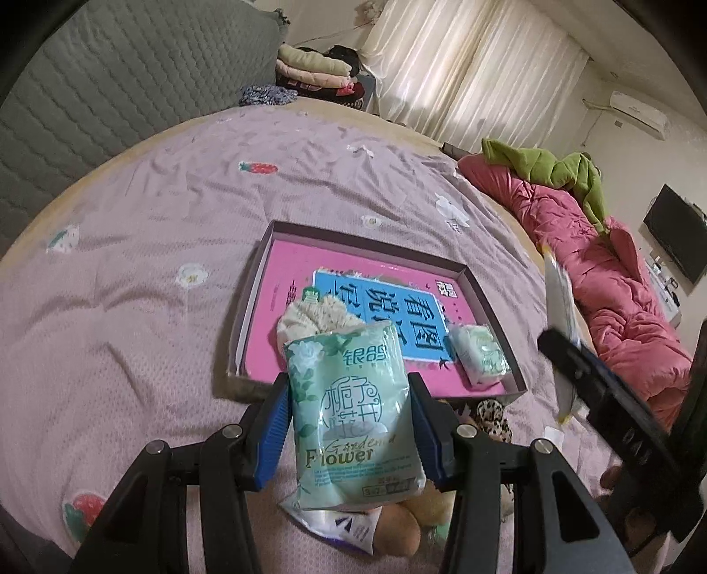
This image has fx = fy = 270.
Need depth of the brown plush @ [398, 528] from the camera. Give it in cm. 13.6 centimeters.
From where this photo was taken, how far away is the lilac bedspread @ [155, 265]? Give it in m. 0.239 meters.
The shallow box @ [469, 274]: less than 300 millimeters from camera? No.
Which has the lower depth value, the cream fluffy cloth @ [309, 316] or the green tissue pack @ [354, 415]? The green tissue pack.
